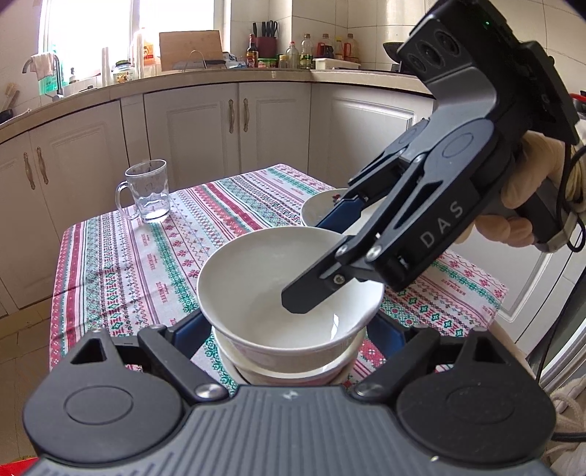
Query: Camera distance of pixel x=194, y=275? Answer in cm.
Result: 33.9 cm
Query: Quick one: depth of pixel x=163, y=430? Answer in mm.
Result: 42 mm
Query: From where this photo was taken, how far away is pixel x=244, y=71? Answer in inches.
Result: 35.2 in
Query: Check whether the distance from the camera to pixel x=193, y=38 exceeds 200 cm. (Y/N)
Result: N
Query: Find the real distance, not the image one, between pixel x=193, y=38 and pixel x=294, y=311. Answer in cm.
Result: 157.0 cm
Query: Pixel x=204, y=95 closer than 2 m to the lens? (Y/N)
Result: Y
